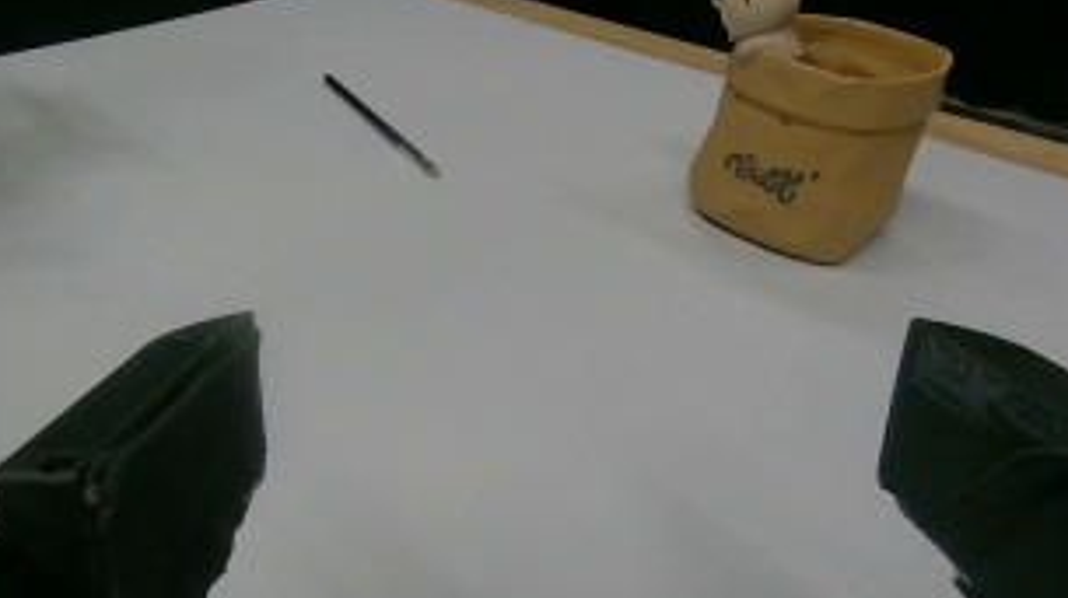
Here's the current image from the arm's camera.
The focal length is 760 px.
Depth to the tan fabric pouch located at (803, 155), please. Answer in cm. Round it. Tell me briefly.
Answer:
The tan fabric pouch located at (803, 155) appears at a camera distance of 28 cm.
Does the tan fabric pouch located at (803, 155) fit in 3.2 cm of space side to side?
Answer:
No
